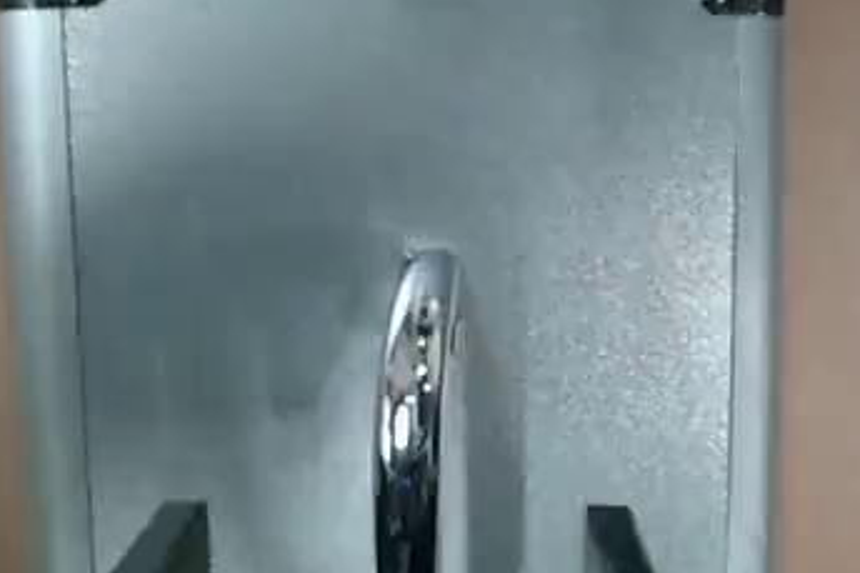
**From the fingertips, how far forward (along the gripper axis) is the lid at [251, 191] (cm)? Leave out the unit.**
4

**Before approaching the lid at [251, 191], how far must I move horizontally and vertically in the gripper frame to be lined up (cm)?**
3 left; 5 up

